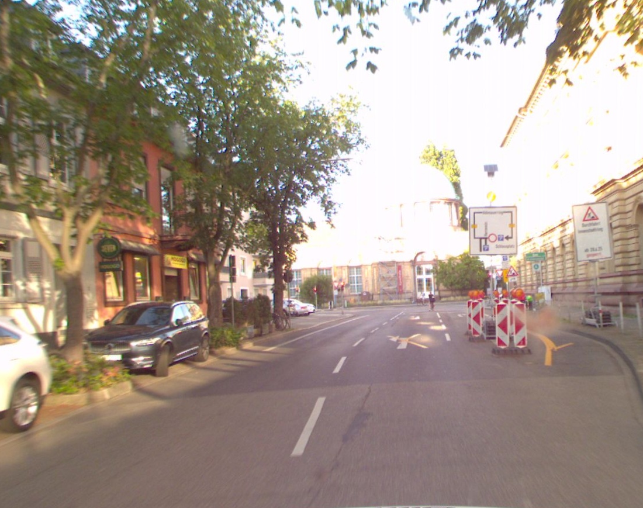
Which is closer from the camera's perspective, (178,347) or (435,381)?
(435,381)

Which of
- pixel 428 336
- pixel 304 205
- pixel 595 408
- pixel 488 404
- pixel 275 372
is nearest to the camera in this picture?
pixel 595 408

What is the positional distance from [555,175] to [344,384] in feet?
114

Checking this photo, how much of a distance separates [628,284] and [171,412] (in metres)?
19.4

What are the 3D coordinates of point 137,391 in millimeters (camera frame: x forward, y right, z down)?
(11704, -3540, 2709)

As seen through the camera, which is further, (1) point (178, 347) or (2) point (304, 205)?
(2) point (304, 205)

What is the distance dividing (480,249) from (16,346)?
13.5 meters

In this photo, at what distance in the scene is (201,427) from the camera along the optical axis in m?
7.30

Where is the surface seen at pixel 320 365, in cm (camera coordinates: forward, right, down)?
(1293, 4, 253)

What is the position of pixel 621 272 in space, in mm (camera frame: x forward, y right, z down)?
(21951, 12465, 713)

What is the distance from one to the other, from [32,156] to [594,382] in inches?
407

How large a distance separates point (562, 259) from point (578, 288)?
197 inches

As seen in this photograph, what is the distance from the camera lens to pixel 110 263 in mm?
20091

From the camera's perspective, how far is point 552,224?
133 feet

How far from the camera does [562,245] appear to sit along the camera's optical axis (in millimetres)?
37700

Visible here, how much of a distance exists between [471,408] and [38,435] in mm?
5787

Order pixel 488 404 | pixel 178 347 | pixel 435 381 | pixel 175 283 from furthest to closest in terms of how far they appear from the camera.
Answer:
pixel 175 283
pixel 178 347
pixel 435 381
pixel 488 404

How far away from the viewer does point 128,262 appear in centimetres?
2224

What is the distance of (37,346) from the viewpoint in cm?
906

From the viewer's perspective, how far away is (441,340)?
17167 mm

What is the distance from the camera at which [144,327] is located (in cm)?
1428

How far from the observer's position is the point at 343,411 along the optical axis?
24.0 ft

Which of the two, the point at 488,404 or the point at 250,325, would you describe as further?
the point at 250,325
